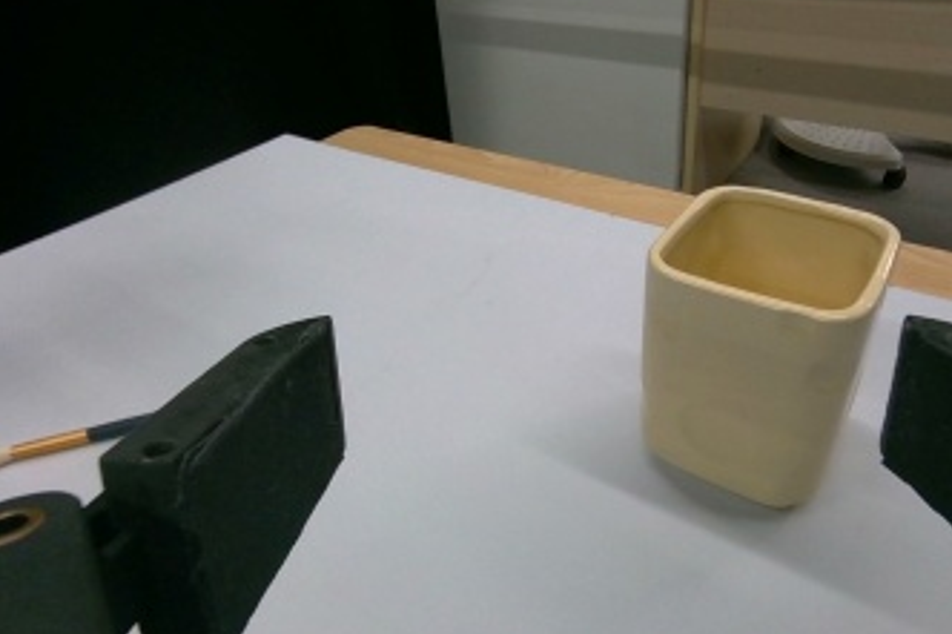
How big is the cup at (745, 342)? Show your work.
True size ≈ 12.7 cm
Edges: (704, 479), (790, 196)
Apparent size = √((790 − 704)² + (479 − 196)²) = 296 px
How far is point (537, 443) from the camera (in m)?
0.304
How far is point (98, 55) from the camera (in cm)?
111.1
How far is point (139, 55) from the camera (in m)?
1.165
